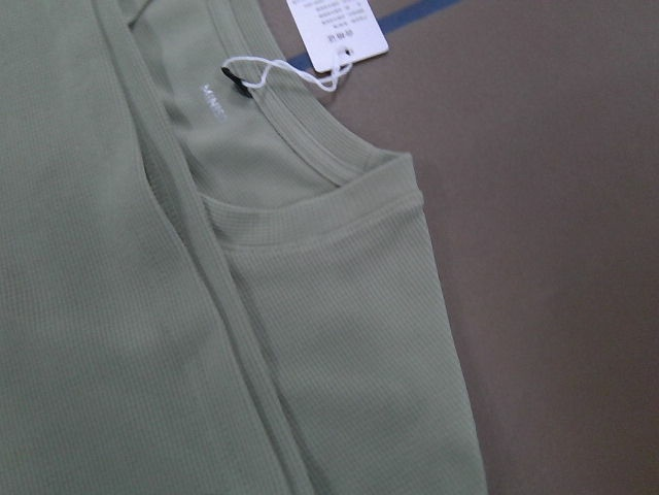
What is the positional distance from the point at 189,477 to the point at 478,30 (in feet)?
0.83

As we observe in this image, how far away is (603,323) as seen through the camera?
0.21 m

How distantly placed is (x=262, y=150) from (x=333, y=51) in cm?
6.6

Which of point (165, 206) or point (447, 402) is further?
point (165, 206)

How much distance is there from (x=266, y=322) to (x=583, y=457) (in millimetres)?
142

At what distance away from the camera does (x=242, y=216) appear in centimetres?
21.8

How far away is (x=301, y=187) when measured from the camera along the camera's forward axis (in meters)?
0.22

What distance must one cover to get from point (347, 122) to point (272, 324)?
0.337 feet

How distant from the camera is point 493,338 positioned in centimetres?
20.6

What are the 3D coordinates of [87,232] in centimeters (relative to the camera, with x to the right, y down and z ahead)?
(-11.2, -0.6, 21.8)

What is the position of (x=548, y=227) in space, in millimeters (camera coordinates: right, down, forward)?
(99, -8, 217)

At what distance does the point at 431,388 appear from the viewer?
0.20 m

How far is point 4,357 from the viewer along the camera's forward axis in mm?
208

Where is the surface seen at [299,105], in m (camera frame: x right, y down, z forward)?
(-0.015, -0.068, 0.230)

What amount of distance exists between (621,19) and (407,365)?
0.697 feet

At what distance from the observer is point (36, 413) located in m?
0.20

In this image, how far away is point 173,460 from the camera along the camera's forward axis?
196 millimetres

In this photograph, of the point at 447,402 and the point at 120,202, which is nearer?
the point at 447,402

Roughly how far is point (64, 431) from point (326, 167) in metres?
0.16

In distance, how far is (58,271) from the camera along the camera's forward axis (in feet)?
0.70
